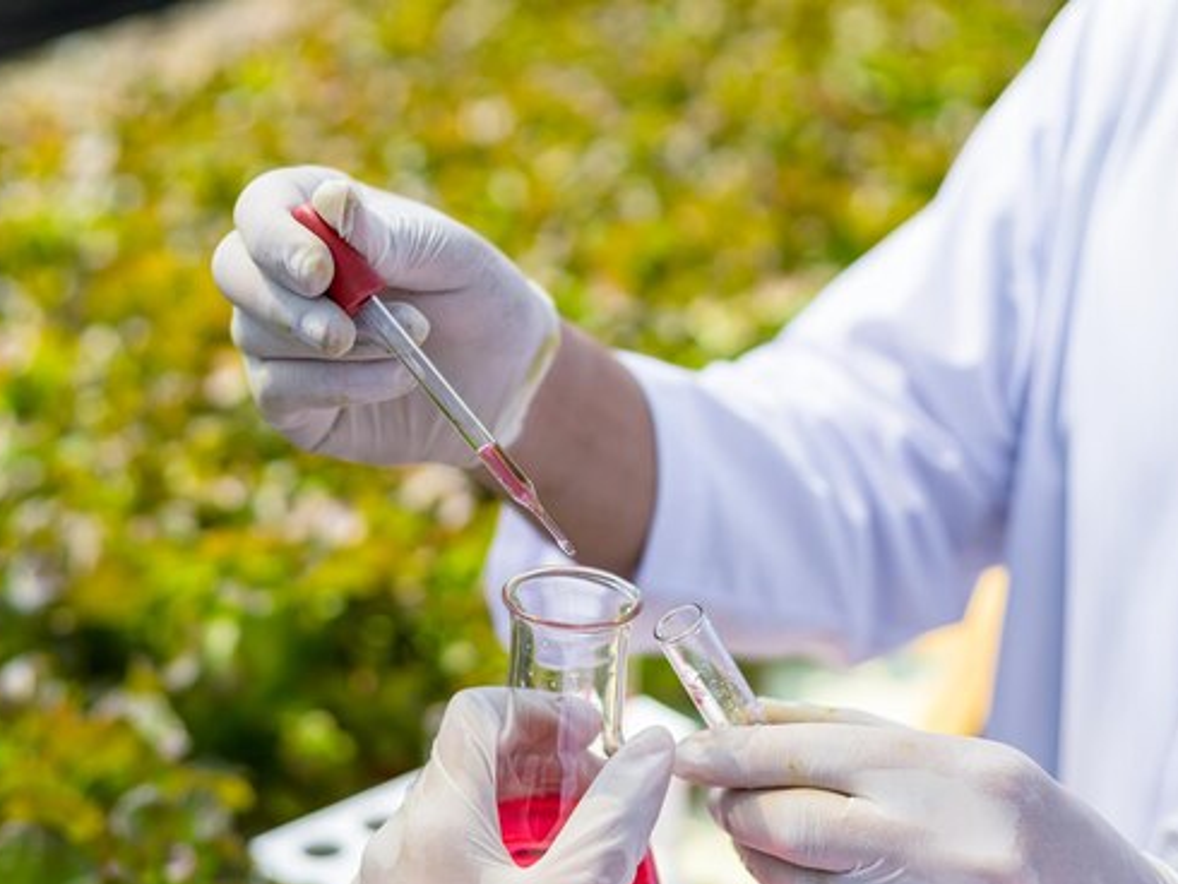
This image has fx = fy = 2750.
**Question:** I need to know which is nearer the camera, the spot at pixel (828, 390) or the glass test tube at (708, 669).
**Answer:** the glass test tube at (708, 669)

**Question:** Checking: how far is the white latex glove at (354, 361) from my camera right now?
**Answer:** 35.8 inches

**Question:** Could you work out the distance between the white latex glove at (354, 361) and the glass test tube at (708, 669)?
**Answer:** 7.2 inches

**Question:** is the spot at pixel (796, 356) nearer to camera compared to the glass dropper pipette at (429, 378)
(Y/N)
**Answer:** N

